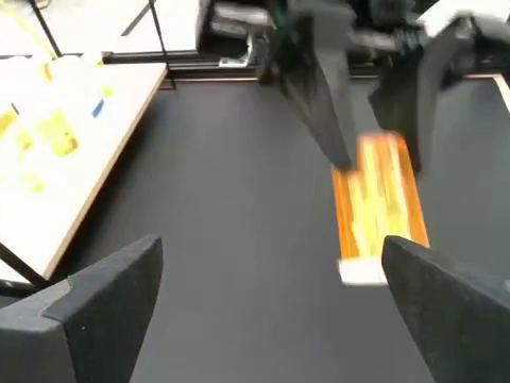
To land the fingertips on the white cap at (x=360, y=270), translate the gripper 2 inches right, 1 inch down and 2 inches forward.
